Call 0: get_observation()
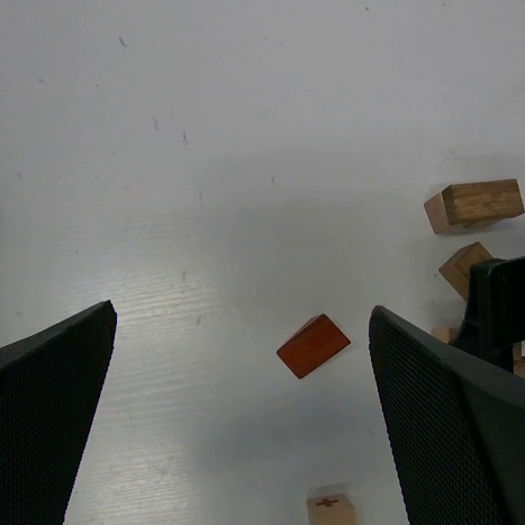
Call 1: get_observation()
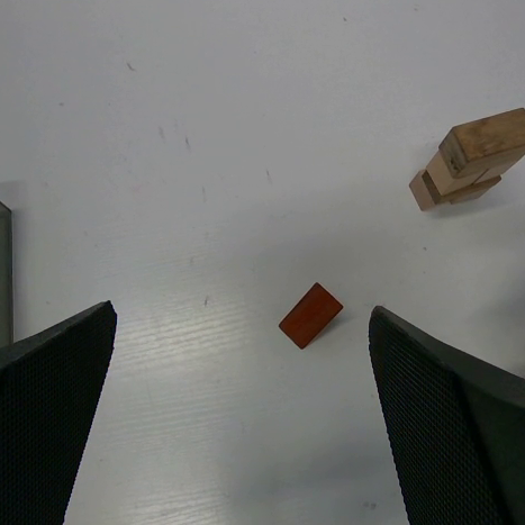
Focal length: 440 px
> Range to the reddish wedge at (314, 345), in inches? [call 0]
13.3 inches
